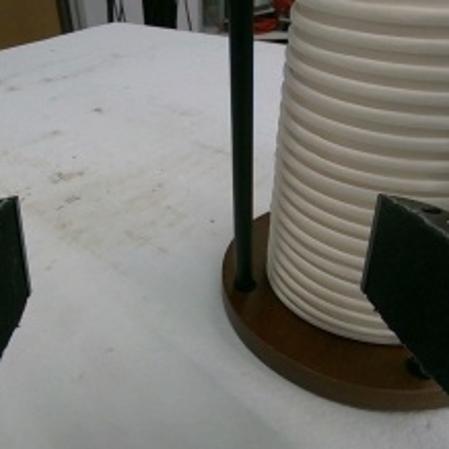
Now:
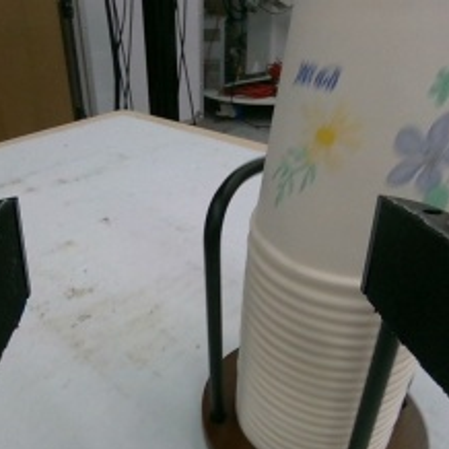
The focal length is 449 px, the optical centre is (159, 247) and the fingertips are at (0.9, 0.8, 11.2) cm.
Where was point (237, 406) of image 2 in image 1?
[269, 274]
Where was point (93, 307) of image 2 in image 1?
[84, 190]
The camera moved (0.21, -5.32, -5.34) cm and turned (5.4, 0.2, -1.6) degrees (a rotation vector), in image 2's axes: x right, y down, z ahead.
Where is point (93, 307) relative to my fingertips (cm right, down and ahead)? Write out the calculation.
In image 1: (84, 190)
Lens distortion: small
Corrected for the turn = (84, 190) rotated by (-5.4, -0.2, 1.6) degrees = (84, 231)
Disparity in y = 231 − 307 = -76 px
Pixels from centre = 231 − 247 = -16 px
Depth = (focal length × move down − pixels from centre × move ahead) ÷ disparity = (449 × (-5.32) − (-16) × (-5.34)) ÷ (-76) = (-2388.68 − 85.44) ÷ (-76) = -2474.12 ÷ (-76) = 32.6 cm
Right of the camera = (x − centre x) × depth ÷ focal length = (93 − 159) × 32.6 ÷ 449 = -4.8 cm
Down from the camera = (y − centre y) × depth ÷ focal length = (307 − 247) × 32.6 ÷ 449 = 4.4 cm
From the fingertips = (right, down, depth) − fingertips = (-4.8, 4.4, 32.6) − (0.9, 0.8, 11.2) = (-5.7, 3.6, 21.4) cm
Between the fingers? no
